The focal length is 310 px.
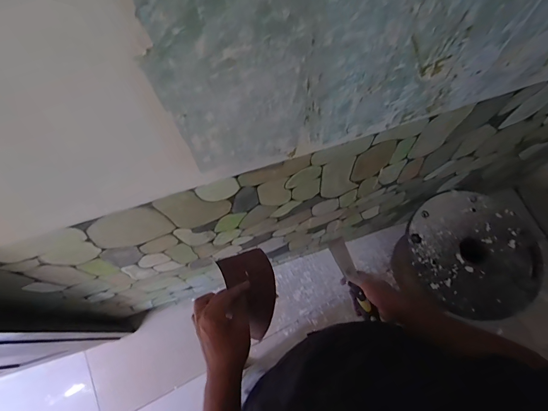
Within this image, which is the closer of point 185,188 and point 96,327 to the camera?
point 185,188

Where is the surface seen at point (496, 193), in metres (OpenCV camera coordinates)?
(1.071, -0.059, 1.507)

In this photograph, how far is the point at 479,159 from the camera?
1058mm

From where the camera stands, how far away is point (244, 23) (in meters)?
0.339

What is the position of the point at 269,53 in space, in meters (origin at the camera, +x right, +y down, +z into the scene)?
(-0.006, -0.190, 0.393)

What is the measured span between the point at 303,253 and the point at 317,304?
0.808 feet

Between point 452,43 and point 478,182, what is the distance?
945mm

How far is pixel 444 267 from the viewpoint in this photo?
1.176m

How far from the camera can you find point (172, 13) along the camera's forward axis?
308mm

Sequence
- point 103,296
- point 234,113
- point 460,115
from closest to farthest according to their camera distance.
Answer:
point 234,113
point 460,115
point 103,296

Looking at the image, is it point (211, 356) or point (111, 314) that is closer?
point (211, 356)

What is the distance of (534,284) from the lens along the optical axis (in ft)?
3.678

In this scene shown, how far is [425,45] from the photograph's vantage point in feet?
1.531

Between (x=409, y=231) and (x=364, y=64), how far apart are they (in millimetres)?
914

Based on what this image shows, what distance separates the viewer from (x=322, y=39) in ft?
1.294

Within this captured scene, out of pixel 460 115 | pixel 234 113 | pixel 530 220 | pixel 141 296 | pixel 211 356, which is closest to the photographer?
pixel 211 356

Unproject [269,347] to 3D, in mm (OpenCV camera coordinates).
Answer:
(-19, 626, 1378)

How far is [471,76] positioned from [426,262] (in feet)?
2.557

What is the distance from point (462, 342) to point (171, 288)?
1.091 meters

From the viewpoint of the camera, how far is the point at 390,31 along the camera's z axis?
418mm

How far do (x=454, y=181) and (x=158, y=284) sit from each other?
3.972 feet

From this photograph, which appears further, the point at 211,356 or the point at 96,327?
the point at 96,327

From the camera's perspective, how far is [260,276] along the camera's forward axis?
0.539m
